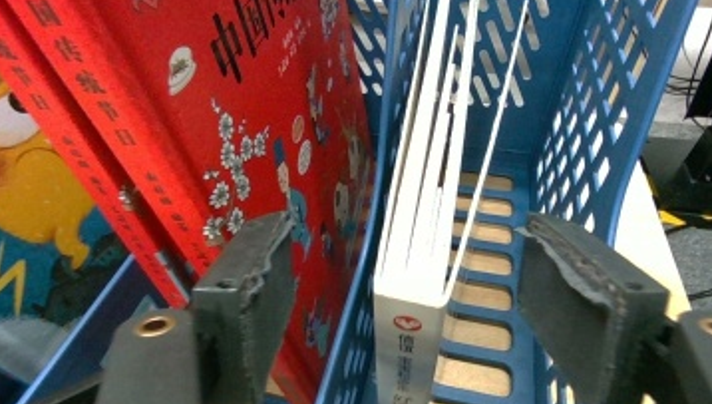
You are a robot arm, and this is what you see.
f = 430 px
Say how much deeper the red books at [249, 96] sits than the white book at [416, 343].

22 mm

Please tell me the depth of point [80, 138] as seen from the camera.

100 mm

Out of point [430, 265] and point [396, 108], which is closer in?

Point [430, 265]

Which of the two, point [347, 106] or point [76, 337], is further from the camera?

Point [347, 106]

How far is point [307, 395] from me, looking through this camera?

171 mm

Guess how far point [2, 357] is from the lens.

159 mm

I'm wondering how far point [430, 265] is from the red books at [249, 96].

75 mm

